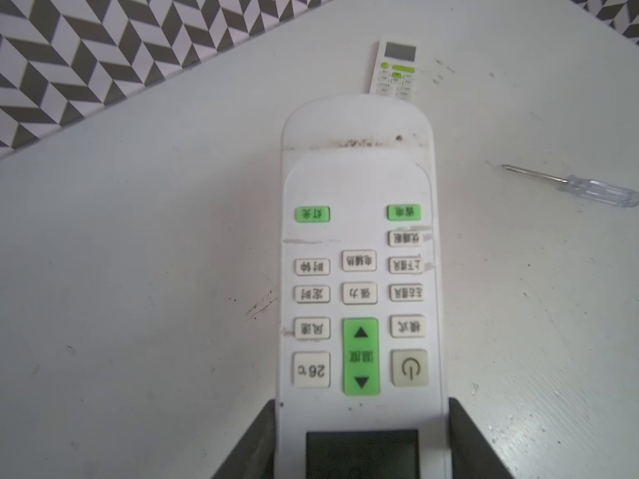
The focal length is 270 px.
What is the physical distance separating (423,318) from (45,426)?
0.29 metres

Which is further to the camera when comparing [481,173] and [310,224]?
[481,173]

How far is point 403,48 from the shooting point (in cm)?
34.2

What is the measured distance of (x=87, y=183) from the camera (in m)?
0.31

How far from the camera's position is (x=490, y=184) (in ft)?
0.90

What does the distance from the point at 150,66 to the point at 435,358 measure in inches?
17.37

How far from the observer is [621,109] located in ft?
0.99

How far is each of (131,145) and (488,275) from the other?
0.39m

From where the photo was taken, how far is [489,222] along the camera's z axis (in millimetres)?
256

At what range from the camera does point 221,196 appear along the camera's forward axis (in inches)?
11.52

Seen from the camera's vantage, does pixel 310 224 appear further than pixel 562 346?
No

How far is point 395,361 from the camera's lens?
0.08m

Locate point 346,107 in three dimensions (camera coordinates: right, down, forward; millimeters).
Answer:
(11, -45, 103)

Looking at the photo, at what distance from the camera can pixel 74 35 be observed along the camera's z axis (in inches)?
12.85

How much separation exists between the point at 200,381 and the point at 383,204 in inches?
8.32

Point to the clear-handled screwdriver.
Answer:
(581, 190)

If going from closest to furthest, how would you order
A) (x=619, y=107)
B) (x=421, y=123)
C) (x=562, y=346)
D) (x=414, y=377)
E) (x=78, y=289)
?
(x=414, y=377), (x=421, y=123), (x=562, y=346), (x=78, y=289), (x=619, y=107)

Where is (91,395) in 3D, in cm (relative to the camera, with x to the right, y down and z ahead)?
(-17.5, 11.5, 22.7)
